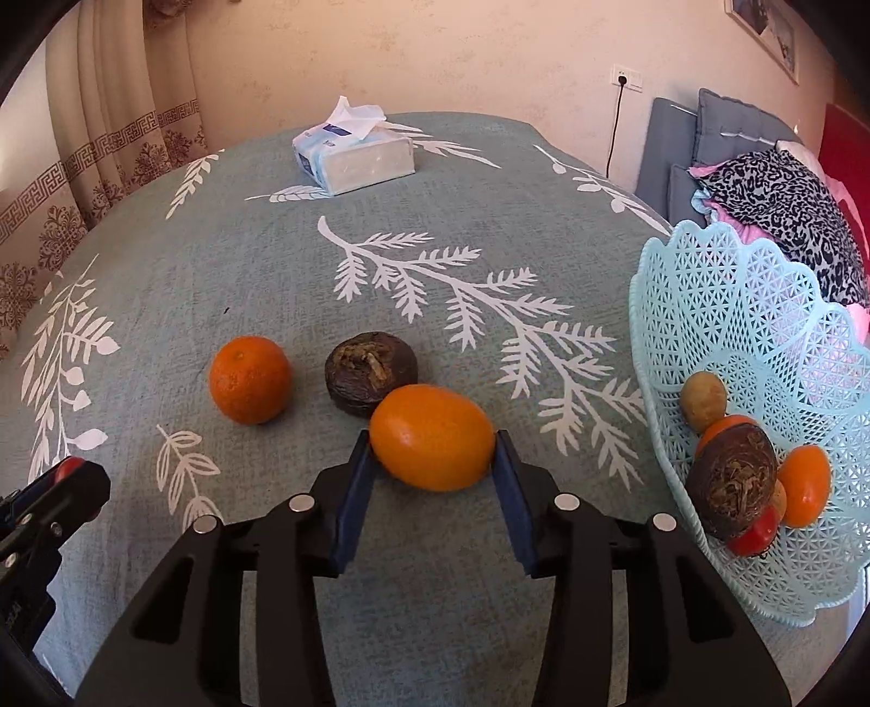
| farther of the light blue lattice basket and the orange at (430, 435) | The light blue lattice basket. |
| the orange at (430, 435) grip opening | 42mm. |
